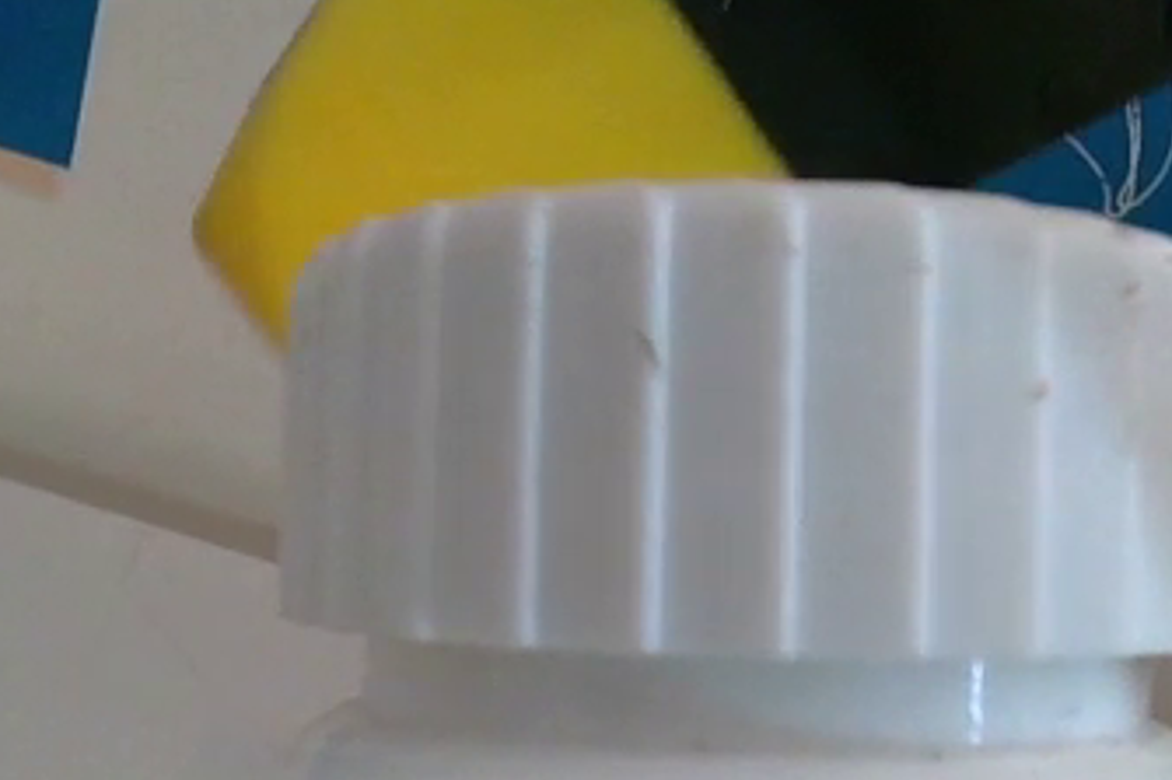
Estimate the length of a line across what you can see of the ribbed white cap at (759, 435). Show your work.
True size ≈ 1.6 cm
Edges: (759, 183), (759, 655)
Apparent size = 655 - 183 = 472 px
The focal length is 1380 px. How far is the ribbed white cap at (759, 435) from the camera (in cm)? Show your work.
Depth = focal length × true size / apparent size = 1380 × 1.6 / 472 = 4.7 cm
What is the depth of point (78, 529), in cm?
57.4
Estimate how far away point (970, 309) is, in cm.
4.7
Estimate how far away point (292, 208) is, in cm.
10.9
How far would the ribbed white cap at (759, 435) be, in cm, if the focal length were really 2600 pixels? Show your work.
Depth = focal length × true size / apparent size = 2600 × 1.6 / 472 = 8.8 cm
